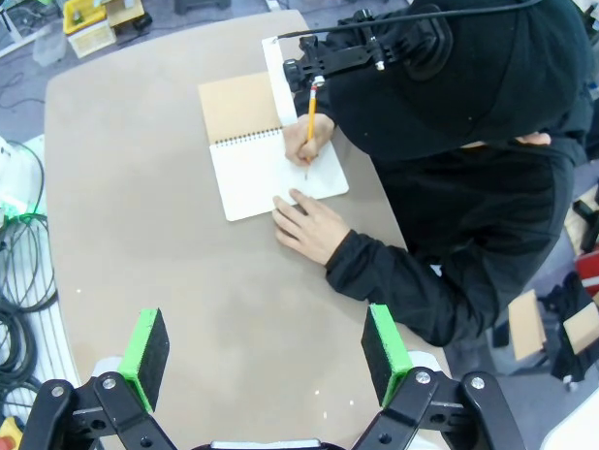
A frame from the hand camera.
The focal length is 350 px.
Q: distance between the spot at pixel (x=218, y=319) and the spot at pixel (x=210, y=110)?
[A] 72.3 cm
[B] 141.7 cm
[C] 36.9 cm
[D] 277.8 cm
C
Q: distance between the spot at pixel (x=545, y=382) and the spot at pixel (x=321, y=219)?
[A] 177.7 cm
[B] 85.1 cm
A
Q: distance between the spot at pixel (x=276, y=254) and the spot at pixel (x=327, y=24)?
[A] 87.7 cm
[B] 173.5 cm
B
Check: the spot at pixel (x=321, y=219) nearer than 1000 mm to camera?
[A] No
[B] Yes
B
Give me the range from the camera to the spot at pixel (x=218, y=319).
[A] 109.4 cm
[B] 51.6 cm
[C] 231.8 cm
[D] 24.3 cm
B
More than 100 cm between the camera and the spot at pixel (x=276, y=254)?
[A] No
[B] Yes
A
